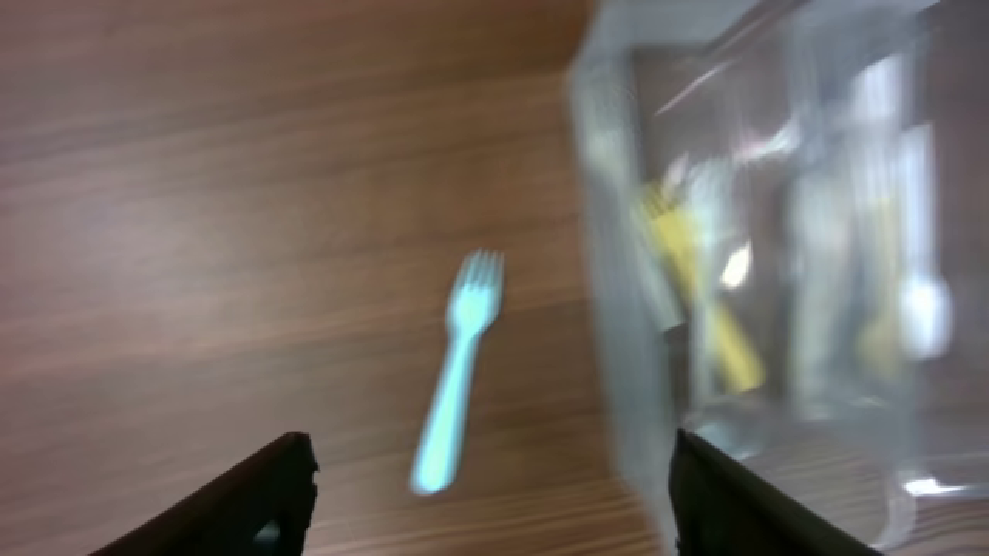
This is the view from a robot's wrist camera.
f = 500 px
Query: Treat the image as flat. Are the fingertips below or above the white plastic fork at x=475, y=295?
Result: Below
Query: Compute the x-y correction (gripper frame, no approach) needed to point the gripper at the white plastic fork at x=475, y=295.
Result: Left: 12 mm; down: 80 mm
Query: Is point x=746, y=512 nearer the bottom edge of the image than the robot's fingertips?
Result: Yes
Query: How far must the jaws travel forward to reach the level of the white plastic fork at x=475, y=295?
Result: About 214 mm
